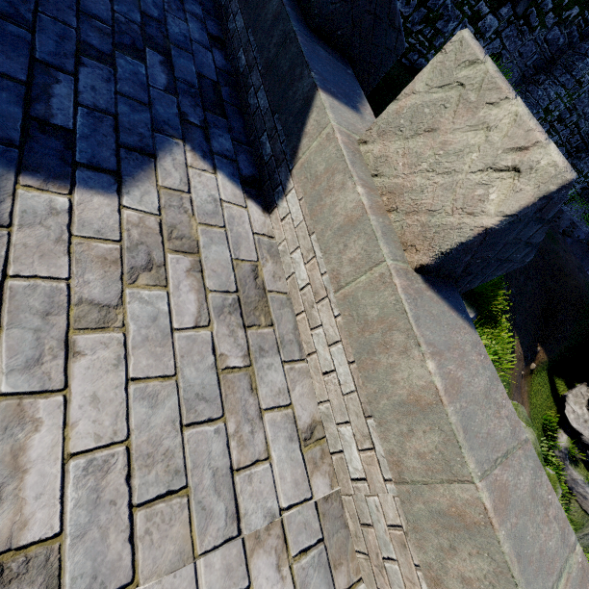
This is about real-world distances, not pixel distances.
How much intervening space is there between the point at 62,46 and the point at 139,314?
8.02ft

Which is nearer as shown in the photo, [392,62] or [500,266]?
[500,266]

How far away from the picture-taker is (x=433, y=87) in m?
2.18

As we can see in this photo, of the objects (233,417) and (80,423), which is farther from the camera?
(233,417)

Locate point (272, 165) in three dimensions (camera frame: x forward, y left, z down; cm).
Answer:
(322, 22, -135)

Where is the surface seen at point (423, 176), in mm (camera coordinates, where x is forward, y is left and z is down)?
(2195, -926, -842)

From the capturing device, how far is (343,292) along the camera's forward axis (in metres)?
2.36

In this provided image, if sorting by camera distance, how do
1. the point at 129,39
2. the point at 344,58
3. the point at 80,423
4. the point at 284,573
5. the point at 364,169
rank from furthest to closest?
the point at 344,58, the point at 129,39, the point at 364,169, the point at 284,573, the point at 80,423

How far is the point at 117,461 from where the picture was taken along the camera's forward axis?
5.26 feet

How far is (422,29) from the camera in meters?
8.33

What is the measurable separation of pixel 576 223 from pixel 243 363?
2666cm

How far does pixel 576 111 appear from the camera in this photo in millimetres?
16689

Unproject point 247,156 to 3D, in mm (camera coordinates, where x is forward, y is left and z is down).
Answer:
(3462, 521, -1549)

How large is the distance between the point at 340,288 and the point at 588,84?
747 inches

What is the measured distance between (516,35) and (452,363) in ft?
54.0

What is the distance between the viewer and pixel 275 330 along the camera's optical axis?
2.61m

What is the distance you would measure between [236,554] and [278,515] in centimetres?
33

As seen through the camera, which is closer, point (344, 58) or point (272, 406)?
point (272, 406)

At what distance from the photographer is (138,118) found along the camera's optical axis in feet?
8.88

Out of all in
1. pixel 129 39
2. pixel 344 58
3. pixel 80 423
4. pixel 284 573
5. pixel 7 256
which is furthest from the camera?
pixel 344 58

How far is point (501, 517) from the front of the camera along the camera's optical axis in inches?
61.9

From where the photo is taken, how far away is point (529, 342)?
13662 mm

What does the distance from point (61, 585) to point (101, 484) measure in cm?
37
